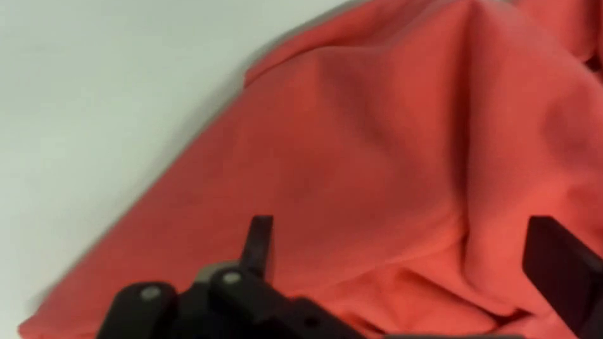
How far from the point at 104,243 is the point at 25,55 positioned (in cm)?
8.9

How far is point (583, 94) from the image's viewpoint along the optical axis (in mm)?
183

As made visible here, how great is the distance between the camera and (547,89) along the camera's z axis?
184mm

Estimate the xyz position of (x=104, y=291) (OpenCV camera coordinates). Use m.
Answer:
(-0.088, 0.055, 0.209)

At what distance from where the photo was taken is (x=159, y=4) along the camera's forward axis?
202 millimetres

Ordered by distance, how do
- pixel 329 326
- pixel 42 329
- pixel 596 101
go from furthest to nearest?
pixel 42 329, pixel 596 101, pixel 329 326

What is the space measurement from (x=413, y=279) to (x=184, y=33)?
154 mm

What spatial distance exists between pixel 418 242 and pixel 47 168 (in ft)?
0.555

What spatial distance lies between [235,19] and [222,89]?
0.101ft

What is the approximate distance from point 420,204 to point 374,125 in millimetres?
38

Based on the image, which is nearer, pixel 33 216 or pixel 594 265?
pixel 594 265

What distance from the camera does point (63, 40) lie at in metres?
0.202

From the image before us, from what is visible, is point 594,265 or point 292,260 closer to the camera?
point 594,265

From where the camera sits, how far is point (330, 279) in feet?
0.638

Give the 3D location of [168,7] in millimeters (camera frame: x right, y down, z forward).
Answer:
(-57, -70, 203)

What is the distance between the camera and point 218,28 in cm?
20.6

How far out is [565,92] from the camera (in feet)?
0.603

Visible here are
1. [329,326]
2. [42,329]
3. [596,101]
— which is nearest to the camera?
[329,326]

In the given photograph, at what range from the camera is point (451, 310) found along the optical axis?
222 millimetres

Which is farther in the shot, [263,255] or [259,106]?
[259,106]

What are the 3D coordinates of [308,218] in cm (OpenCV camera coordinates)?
(0.3, 2.1, 19.8)

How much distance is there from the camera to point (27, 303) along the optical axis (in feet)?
0.747

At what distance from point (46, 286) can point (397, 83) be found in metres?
0.191
